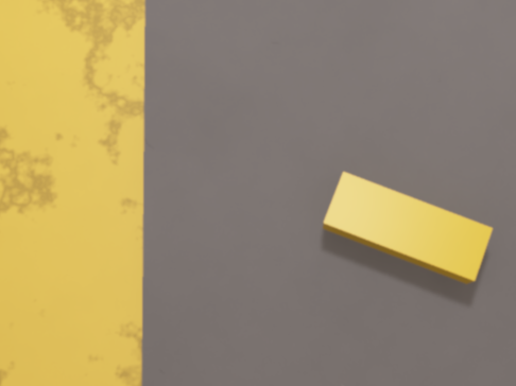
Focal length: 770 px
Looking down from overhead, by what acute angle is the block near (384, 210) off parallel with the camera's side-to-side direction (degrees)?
About 22 deg
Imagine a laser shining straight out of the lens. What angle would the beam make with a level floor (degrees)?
About 78 deg
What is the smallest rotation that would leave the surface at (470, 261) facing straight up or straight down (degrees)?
About 0 deg
